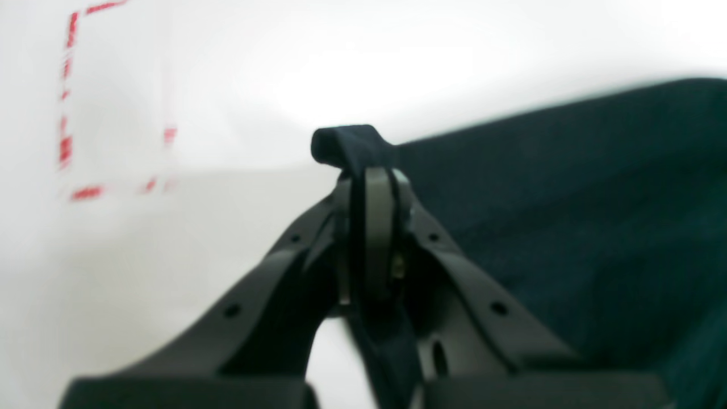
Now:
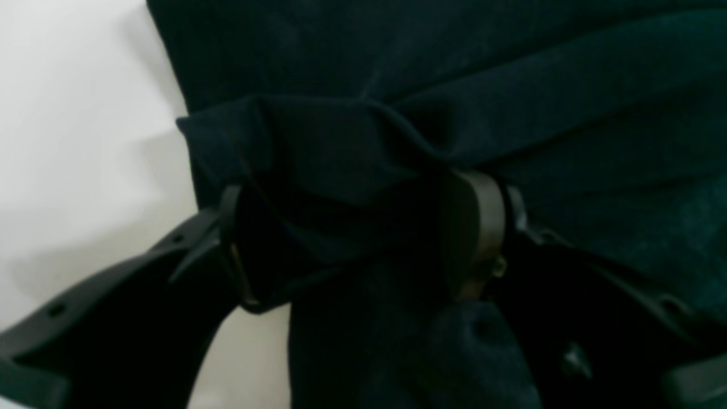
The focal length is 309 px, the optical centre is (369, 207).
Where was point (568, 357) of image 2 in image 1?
on the gripper
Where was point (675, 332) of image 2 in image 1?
on the gripper
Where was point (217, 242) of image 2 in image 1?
on the gripper
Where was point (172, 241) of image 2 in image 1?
on the gripper
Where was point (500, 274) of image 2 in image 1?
on the gripper
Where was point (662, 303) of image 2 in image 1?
on the gripper
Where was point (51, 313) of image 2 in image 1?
on the gripper
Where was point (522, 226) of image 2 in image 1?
on the gripper
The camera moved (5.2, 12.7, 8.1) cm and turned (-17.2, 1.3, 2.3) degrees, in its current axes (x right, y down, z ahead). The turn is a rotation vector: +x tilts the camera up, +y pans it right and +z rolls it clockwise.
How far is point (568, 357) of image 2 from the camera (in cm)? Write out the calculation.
Same point in image 1: it moves with the camera, so can't triangulate
Depth by eye ≈ 6.8 cm
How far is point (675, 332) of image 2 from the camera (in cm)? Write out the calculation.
Same point in image 1: it moves with the camera, so can't triangulate
Depth by eye ≈ 4.8 cm
